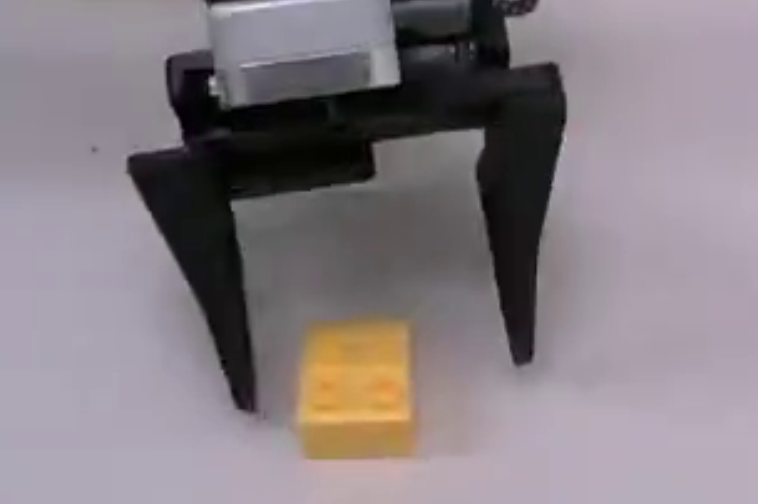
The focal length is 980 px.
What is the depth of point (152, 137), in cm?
38.6
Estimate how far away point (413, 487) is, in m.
0.279
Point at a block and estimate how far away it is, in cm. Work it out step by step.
Pixel: (356, 383)
Opposite edges: (350, 324), (357, 458)
Span in the image = √((357 - 350)² + (458 - 324)²) = 134 px
Real span ≈ 4.0 cm
Distance from the camera = focal length × real span / span in the image = 980 × 4.0 / 134 = 29.3 cm
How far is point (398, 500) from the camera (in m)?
0.277
